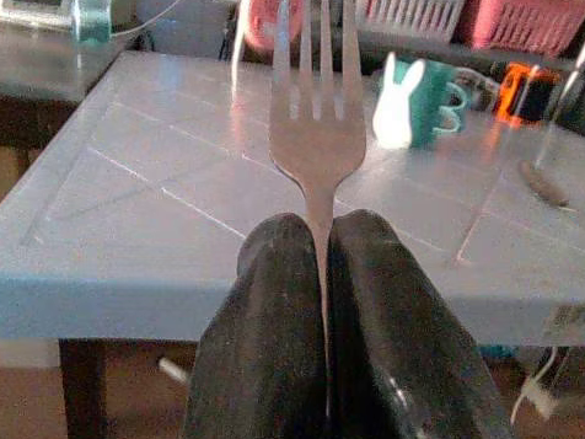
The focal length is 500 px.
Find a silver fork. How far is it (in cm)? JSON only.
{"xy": [318, 151], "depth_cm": 11.9}
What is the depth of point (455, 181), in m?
0.51
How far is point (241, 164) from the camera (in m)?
0.47
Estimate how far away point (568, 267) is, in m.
0.37
